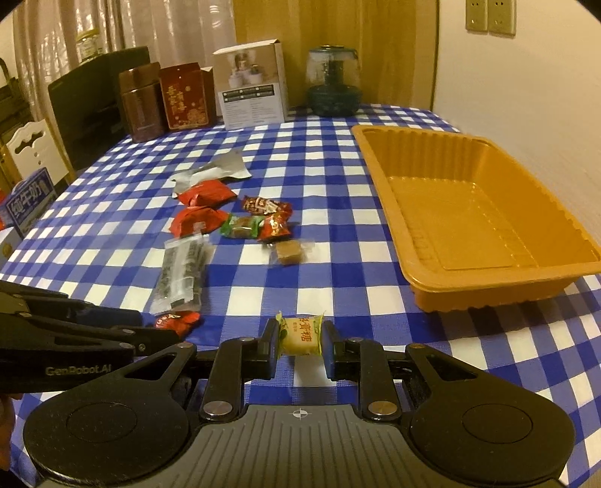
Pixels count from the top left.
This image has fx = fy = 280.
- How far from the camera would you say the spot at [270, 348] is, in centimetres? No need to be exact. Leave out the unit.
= 10
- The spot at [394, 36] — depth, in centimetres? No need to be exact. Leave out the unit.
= 50
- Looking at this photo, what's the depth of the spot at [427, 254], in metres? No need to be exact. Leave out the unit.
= 0.24
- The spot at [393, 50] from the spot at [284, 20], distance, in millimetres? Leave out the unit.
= 275
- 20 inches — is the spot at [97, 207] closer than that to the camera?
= Yes
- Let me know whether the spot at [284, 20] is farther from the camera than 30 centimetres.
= Yes
